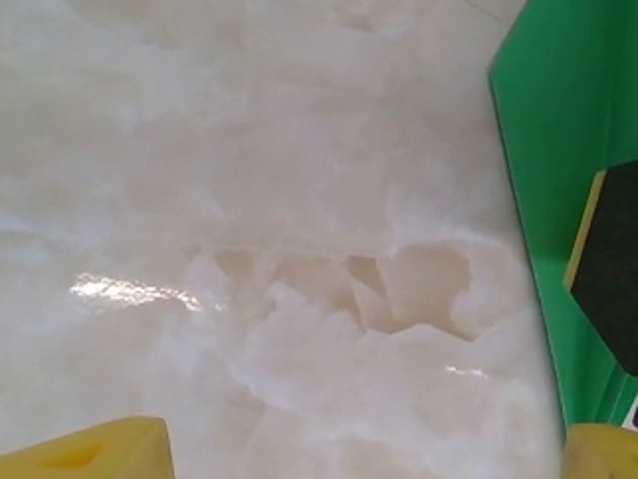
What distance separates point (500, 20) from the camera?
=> Approx. 0.235 m
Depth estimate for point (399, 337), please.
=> Approx. 0.222 m
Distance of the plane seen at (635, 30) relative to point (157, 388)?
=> Approx. 0.183 m
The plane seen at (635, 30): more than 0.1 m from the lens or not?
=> Yep
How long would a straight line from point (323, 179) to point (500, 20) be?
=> Approx. 0.078 m
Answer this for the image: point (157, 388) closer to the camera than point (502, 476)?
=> Yep
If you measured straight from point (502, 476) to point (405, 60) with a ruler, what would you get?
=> Approx. 0.126 m
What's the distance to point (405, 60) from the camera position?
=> Approx. 0.223 m
